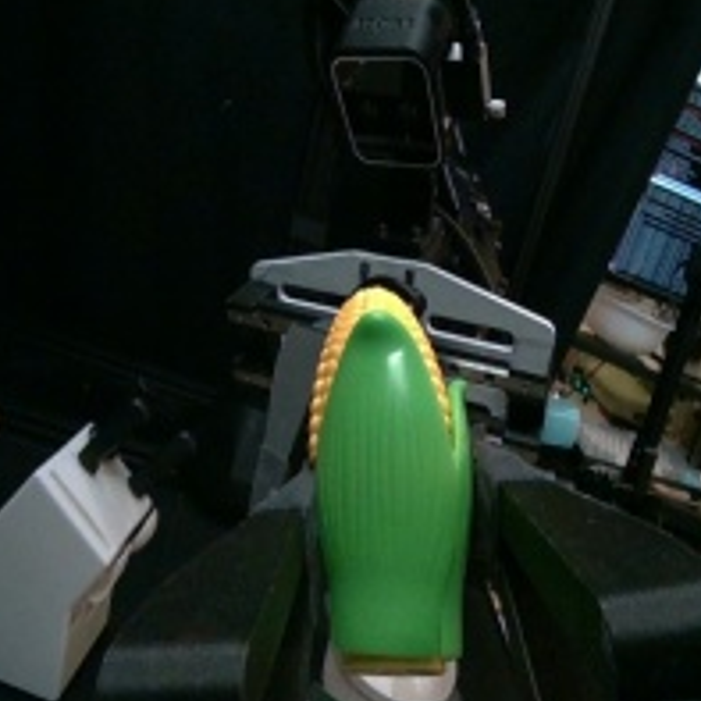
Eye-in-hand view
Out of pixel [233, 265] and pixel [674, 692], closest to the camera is pixel [674, 692].
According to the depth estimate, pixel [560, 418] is 0.947 m from the camera.
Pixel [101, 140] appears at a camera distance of 0.763 m.
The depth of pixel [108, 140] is 0.762 m.
